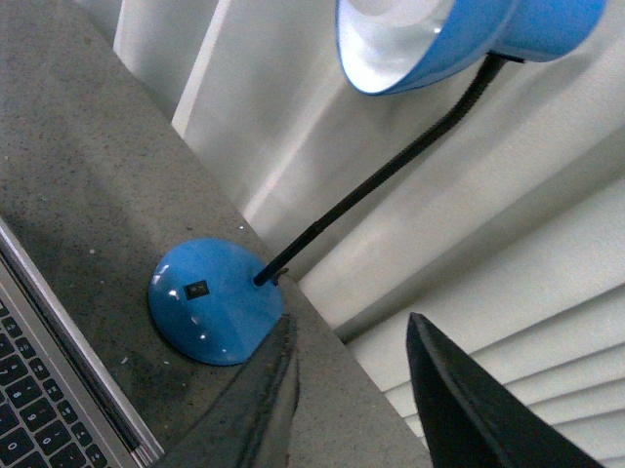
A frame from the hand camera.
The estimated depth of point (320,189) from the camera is 43.4 centimeters.
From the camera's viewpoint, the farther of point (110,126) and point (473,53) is point (110,126).
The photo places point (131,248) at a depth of 39.0 centimeters.
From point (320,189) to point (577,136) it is 24.4 centimeters.
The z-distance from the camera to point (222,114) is 49.0 centimeters.
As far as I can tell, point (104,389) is 29.9 centimeters from the camera.
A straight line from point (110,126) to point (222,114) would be 13.4 centimeters long.
